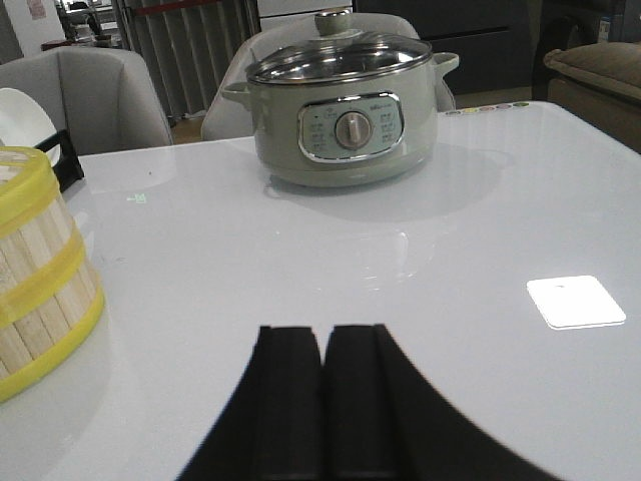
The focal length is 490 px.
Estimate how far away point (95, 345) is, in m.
0.405
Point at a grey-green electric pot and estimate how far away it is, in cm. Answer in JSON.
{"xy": [342, 102], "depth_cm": 53.3}
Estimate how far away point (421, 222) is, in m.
0.514
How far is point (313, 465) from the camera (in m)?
0.075
